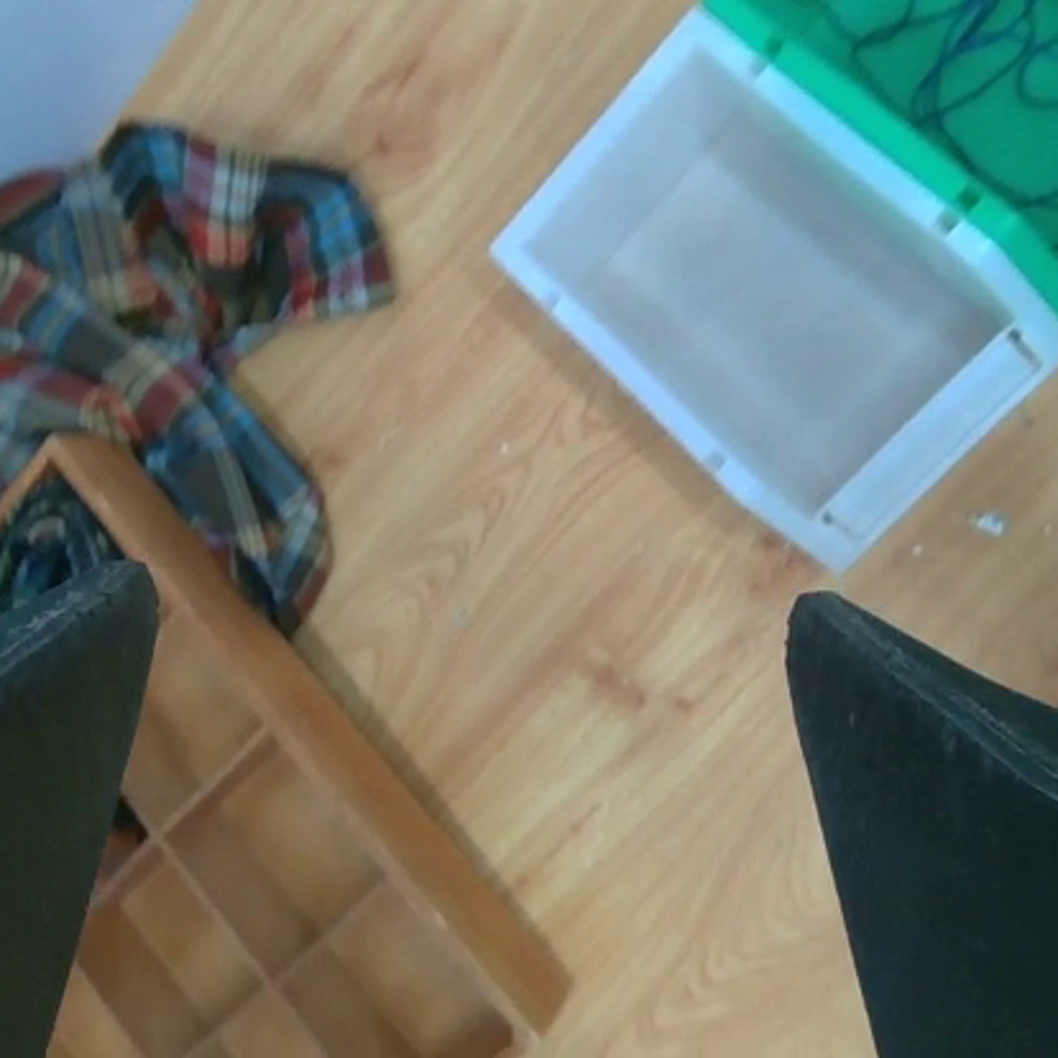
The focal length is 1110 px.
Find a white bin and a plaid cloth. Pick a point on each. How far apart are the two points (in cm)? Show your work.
White bin: pixel (816, 323), depth ≈ 45.8 cm
Plaid cloth: pixel (95, 279), depth ≈ 58.9 cm
Difference in the image plane ≈ 34.7 cm
Depth difference = 58.9 - 45.8 = 13.1 cm
Straight-line distance = √(difference in the image plane² + depth difference²) = √(34.7² + 13.1²) = 37.1 cm
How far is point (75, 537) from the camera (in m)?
0.513
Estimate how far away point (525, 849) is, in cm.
50.3
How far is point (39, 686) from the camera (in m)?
0.111
